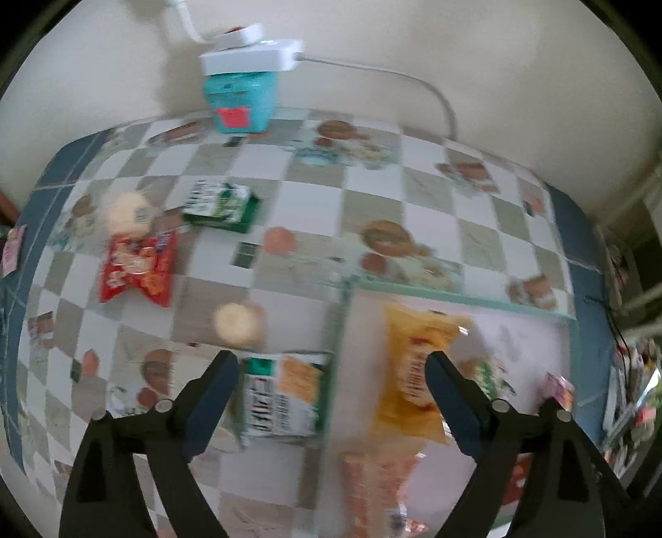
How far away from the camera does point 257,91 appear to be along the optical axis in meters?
0.218

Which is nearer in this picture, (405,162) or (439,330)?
(439,330)

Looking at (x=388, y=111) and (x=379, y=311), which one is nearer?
(x=379, y=311)

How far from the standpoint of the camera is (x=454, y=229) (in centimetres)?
25.2

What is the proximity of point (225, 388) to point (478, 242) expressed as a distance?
27.7cm

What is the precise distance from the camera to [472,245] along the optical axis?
0.810 feet

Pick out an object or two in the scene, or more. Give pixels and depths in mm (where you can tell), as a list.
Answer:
- white power strip (250,58)
- green packet (221,205): 207 mm
- red packet (137,265): 168 mm

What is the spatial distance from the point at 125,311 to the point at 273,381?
17.0cm

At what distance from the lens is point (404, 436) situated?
0.153 metres

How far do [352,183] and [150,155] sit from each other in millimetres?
290

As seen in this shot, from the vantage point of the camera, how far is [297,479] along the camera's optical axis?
15.8 cm

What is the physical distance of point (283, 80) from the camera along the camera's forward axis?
26.2 centimetres

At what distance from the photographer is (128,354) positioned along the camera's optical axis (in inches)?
6.95

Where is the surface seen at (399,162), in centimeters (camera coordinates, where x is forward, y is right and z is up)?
(27.9, 8.5, 15.1)

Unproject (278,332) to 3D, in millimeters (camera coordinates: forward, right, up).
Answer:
(200, -41, -38)

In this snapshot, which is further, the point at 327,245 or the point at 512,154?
the point at 512,154

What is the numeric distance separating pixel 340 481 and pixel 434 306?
0.547ft

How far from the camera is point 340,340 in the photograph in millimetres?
193
